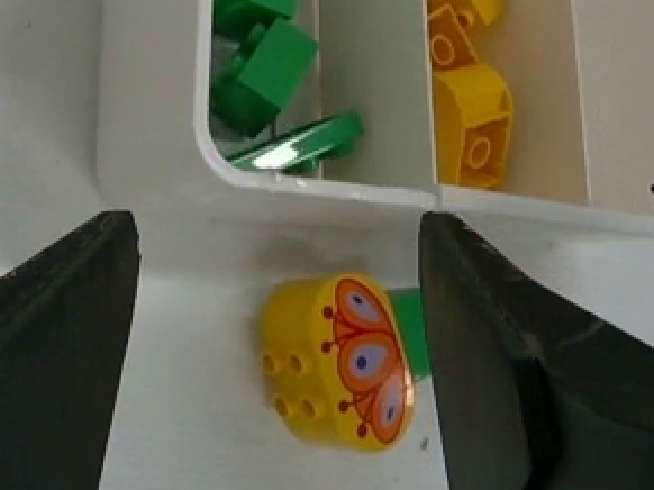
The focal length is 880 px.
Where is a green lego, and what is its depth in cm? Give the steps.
Position in the image: (261, 77)
Edges: (228, 124), (295, 28)
Span in pixels = √((295 - 228)² + (124 - 28)²) = 117 px
Actual span ≈ 4.1 cm
Distance = focal length × actual span / span in pixels = 880 × 4.1 / 117 = 30.8 cm
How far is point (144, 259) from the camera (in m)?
0.297
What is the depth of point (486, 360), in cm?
9.7
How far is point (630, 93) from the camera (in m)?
0.428
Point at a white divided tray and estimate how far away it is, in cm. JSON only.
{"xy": [616, 46], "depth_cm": 43.6}
